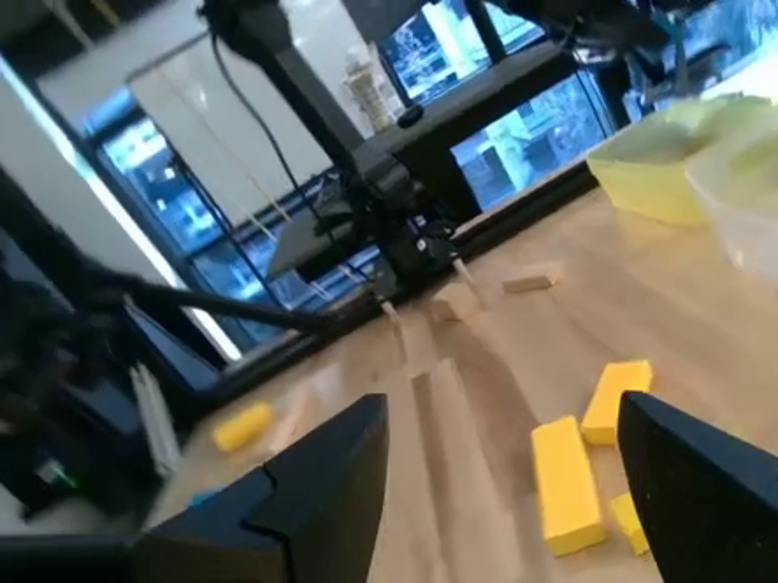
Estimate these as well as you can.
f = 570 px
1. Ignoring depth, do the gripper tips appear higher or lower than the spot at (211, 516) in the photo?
In the photo, the gripper tips appear higher than the spot at (211, 516).
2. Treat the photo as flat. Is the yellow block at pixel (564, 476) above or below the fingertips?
The yellow block at pixel (564, 476) appears below the fingertips in the photo.
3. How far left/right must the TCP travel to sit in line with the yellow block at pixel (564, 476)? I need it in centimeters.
Something like 5.0cm to the right.
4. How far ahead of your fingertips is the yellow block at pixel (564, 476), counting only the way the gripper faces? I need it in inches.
The yellow block at pixel (564, 476) is 6.8in ahead.
